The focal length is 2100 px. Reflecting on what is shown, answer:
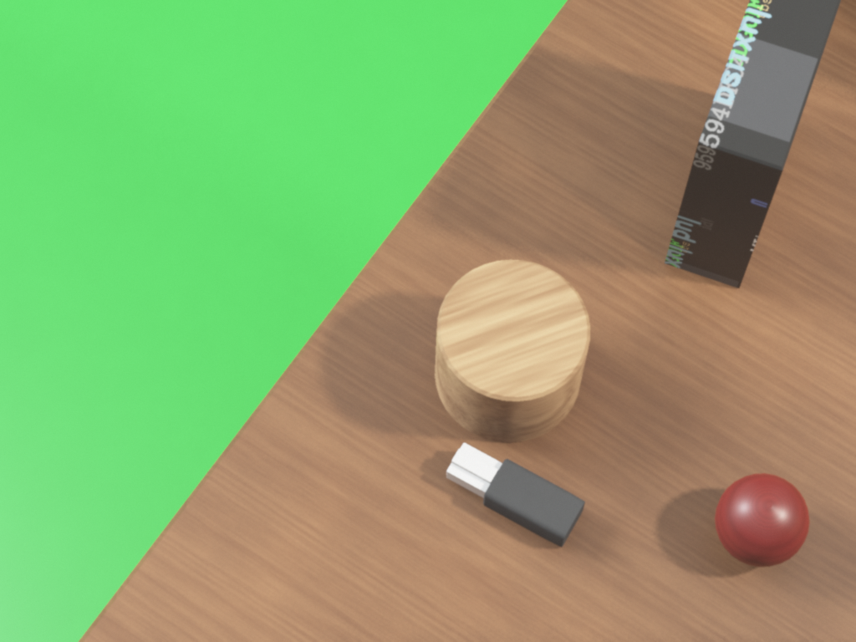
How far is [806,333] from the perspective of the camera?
72.7 cm

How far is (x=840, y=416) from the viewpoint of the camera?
2.347 feet

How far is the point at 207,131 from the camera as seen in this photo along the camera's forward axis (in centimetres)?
180.0

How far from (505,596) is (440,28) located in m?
1.207

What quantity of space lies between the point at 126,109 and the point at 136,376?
249mm

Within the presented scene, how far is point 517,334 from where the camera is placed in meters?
0.681

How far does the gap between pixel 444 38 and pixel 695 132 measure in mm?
1100

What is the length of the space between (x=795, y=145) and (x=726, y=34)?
0.168 ft

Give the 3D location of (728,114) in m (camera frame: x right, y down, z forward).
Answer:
(0.094, -0.065, 0.657)

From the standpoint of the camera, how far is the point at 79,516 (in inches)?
65.49

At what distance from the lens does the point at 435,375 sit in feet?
2.337

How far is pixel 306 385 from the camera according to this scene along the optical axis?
71.7cm

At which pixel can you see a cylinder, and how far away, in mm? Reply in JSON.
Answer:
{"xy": [511, 350], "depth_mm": 679}

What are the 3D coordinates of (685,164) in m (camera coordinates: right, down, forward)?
(0.092, -0.056, 0.753)

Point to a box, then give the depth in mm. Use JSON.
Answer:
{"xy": [749, 136], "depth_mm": 654}

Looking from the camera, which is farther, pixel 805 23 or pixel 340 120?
pixel 340 120

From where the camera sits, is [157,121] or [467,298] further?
[157,121]

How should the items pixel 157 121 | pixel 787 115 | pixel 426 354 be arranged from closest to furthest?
pixel 787 115
pixel 426 354
pixel 157 121

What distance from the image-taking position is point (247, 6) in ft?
6.070
